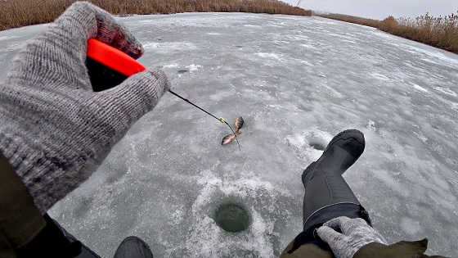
The breadth of the ice hole at (232, 217) is about 130mm.
The ice hole at (232, 217) is at a depth of 1026mm.
